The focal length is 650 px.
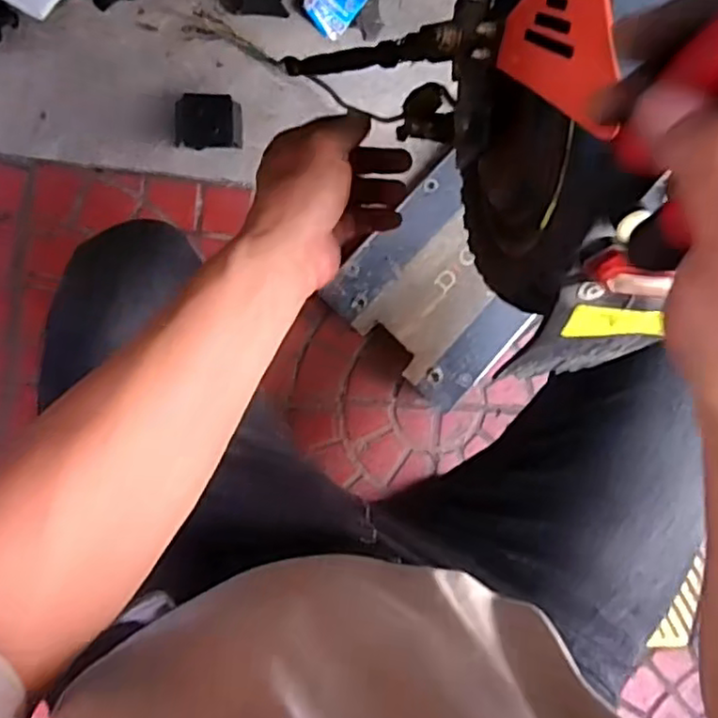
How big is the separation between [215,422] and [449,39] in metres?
0.28

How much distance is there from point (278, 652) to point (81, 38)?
69.9cm

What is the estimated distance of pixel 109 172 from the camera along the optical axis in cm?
74.0

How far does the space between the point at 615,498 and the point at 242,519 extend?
27.9 centimetres

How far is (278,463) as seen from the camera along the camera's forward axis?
0.53m

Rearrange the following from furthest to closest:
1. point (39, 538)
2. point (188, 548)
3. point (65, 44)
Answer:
point (65, 44) > point (188, 548) > point (39, 538)

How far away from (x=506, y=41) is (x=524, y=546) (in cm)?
37.0

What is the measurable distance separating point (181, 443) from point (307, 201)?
0.500ft

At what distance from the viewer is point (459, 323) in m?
0.80

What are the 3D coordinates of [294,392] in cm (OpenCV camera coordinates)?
(-7.6, 3.2, 81.2)

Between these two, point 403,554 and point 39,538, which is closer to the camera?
point 39,538

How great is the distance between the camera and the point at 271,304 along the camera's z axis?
1.266 ft

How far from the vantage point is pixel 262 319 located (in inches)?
15.13

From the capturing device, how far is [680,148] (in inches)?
6.87

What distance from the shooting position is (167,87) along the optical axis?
741 mm

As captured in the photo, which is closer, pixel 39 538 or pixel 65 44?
pixel 39 538

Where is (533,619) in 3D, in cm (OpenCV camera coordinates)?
(11.5, 16.3, 44.4)

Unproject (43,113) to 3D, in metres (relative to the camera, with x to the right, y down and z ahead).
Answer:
(-0.360, -0.288, 0.733)

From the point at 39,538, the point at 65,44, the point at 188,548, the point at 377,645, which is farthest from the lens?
the point at 65,44

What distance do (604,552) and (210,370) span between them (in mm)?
321

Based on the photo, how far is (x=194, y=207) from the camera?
761 millimetres

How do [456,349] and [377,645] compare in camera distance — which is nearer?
[377,645]

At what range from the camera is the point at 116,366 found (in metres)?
0.35
